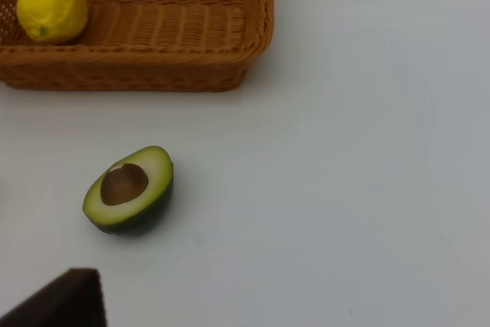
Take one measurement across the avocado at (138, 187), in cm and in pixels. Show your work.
Real span ≈ 7.9 cm
Edges: (98, 228), (169, 157)
Span in pixels = sqrt((169 - 98)^2 + (228 - 157)^2) = 100 px
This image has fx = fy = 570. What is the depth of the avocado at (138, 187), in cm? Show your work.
Distance from the camera = focal length * real span / span in pixels = 570 * 7.9 / 100 = 45.0 cm
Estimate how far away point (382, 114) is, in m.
0.552
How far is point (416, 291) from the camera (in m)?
0.423
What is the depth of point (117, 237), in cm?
44.7
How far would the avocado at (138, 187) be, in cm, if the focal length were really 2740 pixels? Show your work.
Distance from the camera = focal length * real span / span in pixels = 2740 * 7.9 / 100 = 216.5 cm
